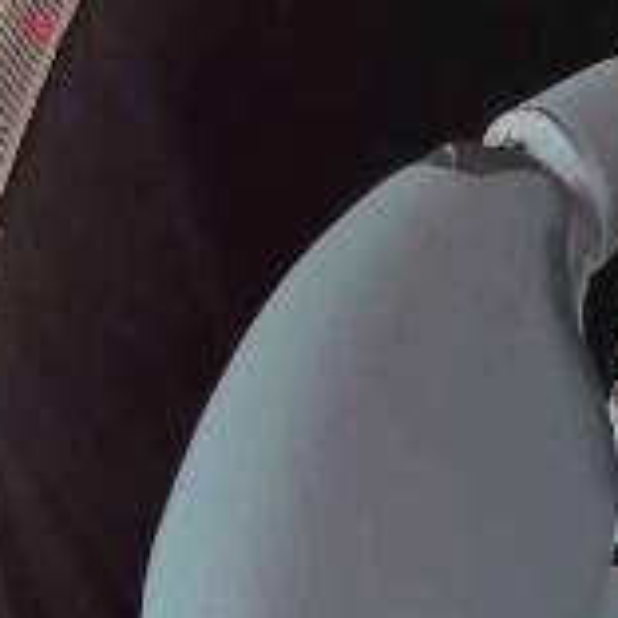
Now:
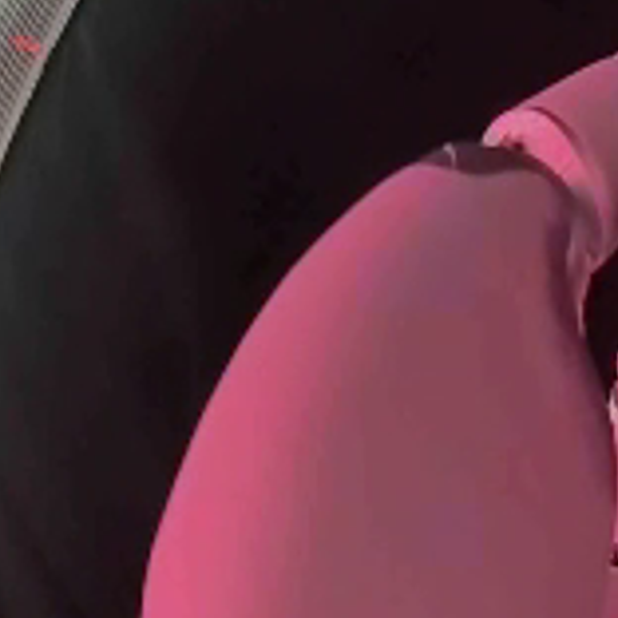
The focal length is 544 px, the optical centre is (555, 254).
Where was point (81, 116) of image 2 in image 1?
[97, 93]
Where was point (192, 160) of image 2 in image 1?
[210, 126]
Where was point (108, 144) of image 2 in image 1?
[126, 117]
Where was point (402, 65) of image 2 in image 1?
[419, 18]
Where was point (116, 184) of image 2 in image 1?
[135, 155]
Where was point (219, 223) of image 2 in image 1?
[240, 186]
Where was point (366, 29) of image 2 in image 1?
out of view
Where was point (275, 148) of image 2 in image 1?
[294, 108]
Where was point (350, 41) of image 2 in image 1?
out of view
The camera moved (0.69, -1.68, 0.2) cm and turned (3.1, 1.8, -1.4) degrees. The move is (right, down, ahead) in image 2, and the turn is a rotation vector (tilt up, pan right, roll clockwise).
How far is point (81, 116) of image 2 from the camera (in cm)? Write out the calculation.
Same point in image 1: (97, 93)
Lens distortion: too large to triangulate
Estimated depth ≈ 81.5 cm
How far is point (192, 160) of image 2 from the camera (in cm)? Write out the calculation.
Same point in image 1: (210, 126)
Lens distortion: too large to triangulate
Estimated depth ≈ 71.0 cm
